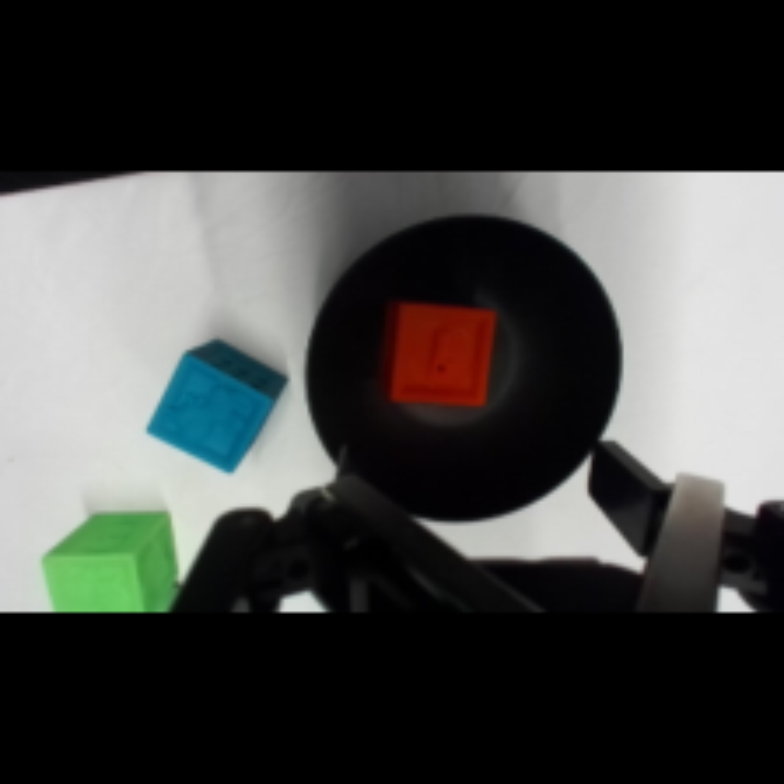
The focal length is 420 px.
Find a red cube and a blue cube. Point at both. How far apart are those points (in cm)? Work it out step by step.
Red cube: pixel (439, 355), depth ≈ 23.1 cm
Blue cube: pixel (215, 407), depth ≈ 24.5 cm
Gap in the image plane ≈ 13.1 cm
Depth gap = 24.5 - 23.1 = 1.4 cm
Total distance = √(gap in the image plane² + depth gap²) = √(13.1² + 1.4²) = 13.2 cm
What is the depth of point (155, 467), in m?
0.303
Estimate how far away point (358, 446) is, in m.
0.262
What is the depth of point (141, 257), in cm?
26.8
